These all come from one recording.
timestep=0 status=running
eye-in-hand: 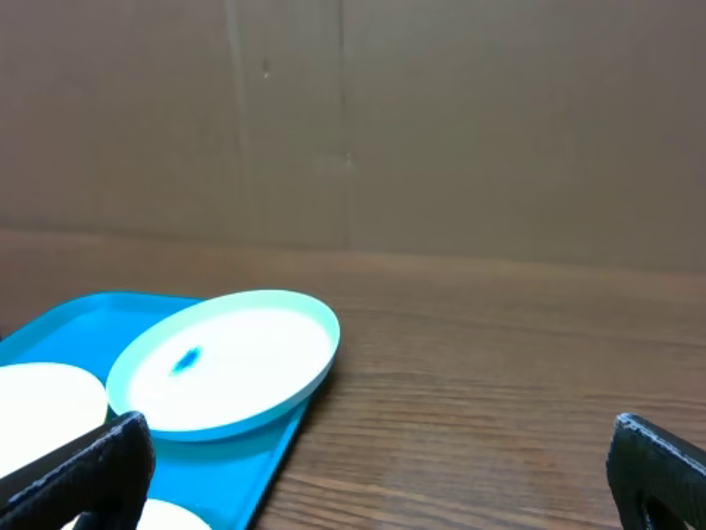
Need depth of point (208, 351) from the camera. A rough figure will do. ~0.44 m.
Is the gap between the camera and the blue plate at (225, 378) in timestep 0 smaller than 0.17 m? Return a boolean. False
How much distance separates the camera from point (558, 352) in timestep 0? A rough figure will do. ~0.43 m.
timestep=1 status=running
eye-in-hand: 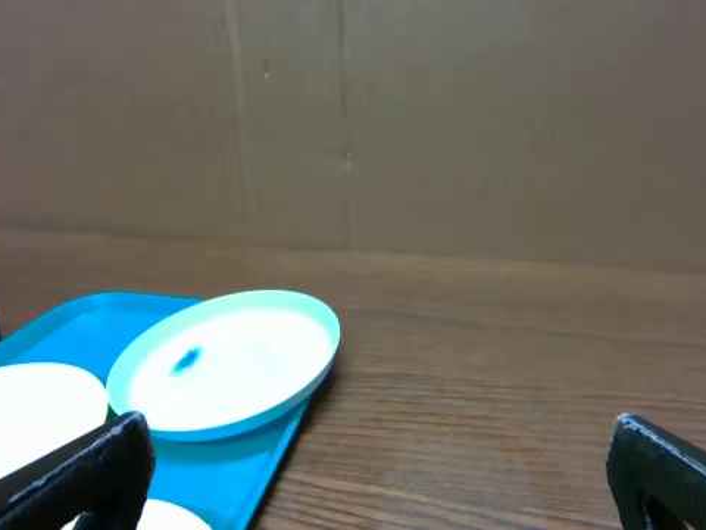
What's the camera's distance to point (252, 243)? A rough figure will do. ~0.70 m.
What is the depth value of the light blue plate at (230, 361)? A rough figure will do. ~0.42 m.
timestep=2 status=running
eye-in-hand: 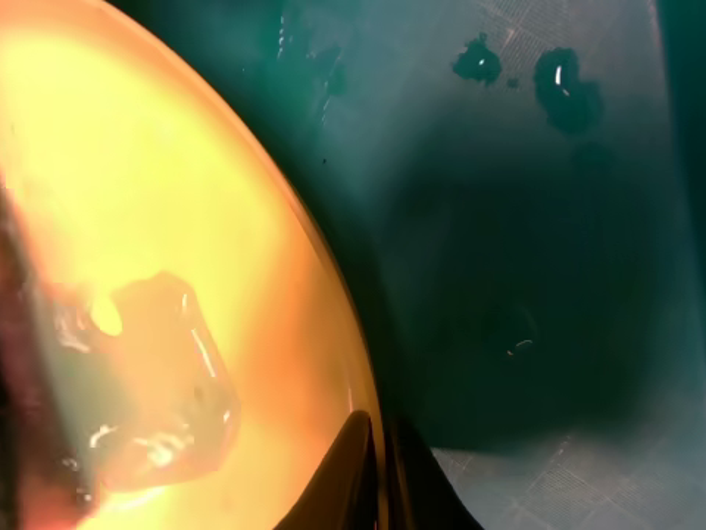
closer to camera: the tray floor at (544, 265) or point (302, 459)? The tray floor at (544, 265).
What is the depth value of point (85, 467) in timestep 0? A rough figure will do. ~0.08 m.
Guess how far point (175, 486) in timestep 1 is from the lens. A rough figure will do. ~0.31 m.
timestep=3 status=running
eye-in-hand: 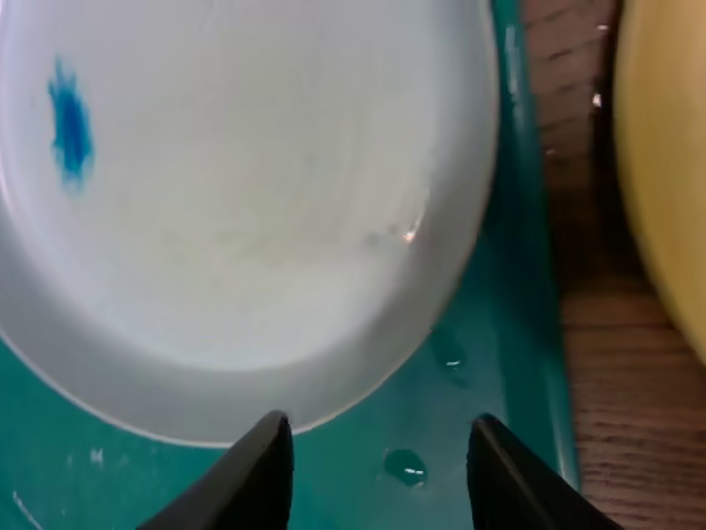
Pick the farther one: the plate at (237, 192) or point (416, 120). The plate at (237, 192).
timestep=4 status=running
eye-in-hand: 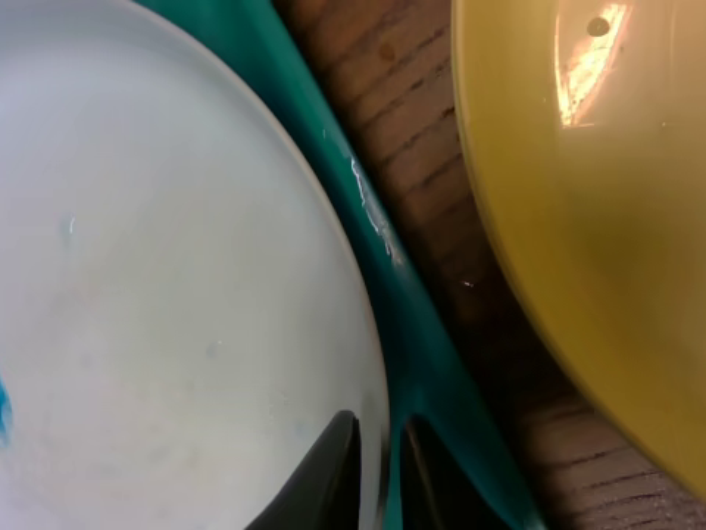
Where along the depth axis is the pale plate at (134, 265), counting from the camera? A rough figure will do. ~0.13 m.
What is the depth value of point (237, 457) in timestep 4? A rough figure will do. ~0.13 m.
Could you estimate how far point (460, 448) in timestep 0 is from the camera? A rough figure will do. ~0.33 m.
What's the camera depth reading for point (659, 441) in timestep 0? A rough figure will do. ~0.08 m.
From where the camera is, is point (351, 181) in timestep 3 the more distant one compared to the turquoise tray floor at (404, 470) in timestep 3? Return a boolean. False
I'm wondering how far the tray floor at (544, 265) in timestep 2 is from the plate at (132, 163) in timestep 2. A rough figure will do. ~0.09 m.
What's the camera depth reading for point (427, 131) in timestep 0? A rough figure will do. ~0.57 m.
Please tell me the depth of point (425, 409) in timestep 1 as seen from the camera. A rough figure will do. ~0.37 m.
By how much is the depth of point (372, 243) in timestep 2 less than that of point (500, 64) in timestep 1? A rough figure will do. 0.43 m.
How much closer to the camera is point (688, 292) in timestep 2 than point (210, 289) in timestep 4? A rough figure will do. 0.04 m.
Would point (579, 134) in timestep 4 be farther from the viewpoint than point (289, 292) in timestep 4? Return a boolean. False
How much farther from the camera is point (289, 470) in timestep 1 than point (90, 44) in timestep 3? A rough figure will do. 0.17 m.
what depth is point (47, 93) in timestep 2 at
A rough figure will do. ~0.10 m.
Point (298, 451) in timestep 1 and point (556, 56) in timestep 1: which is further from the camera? Point (556, 56) in timestep 1.
